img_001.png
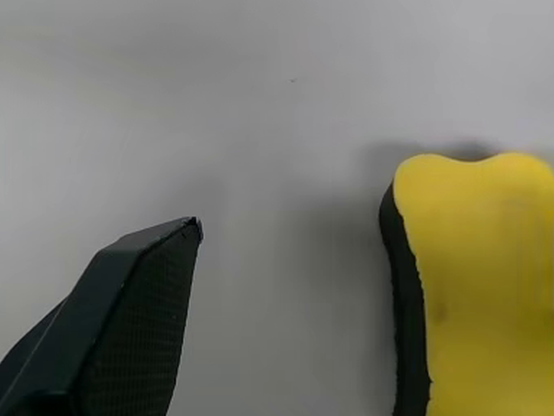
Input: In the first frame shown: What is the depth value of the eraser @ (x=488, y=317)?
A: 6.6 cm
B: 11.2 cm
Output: B
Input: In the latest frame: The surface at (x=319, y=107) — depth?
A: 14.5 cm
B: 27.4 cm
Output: A
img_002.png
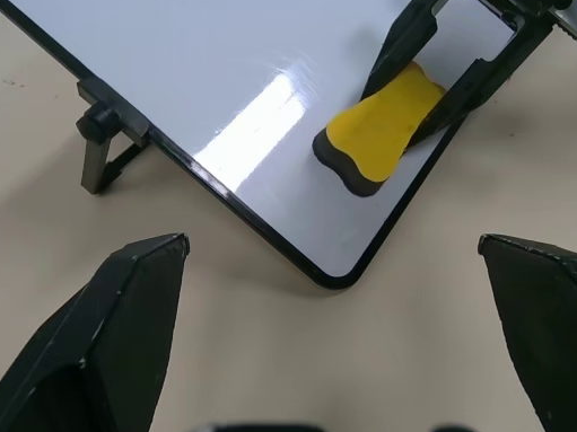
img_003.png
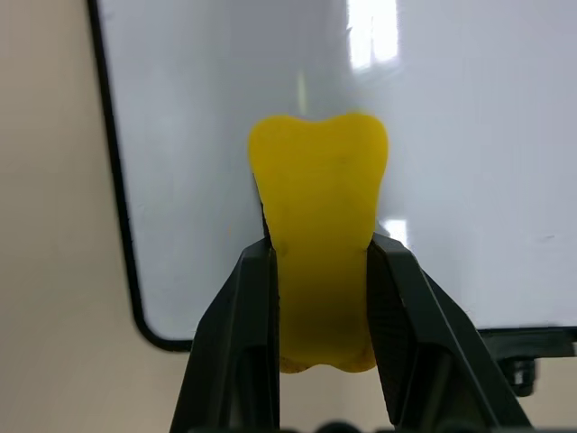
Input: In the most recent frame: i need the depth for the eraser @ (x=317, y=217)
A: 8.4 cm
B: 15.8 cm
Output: A
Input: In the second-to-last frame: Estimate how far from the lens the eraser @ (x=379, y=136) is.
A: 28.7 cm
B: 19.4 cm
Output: B
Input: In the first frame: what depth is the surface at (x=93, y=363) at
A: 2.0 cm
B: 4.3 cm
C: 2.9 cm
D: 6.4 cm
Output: D
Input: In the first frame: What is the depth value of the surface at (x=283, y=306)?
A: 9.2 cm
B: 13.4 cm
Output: B
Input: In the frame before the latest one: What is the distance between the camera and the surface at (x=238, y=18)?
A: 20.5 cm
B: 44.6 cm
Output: A
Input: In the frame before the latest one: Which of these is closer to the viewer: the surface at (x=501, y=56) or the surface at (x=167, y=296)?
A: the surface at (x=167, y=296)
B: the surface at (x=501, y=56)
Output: A
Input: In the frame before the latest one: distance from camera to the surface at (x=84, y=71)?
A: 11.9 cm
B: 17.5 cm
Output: B
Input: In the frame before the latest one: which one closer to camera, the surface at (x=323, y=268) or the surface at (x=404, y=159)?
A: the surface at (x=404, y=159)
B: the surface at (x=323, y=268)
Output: B
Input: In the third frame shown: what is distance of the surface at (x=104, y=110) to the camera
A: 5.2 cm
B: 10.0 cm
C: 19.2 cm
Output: B
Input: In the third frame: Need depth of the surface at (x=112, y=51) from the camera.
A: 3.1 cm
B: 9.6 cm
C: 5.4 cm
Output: B
